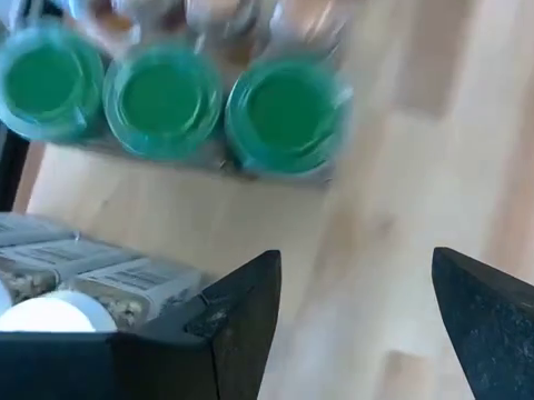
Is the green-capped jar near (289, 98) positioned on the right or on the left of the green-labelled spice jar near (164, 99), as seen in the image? Right
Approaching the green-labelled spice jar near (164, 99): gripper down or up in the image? Up
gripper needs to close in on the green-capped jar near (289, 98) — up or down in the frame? Up
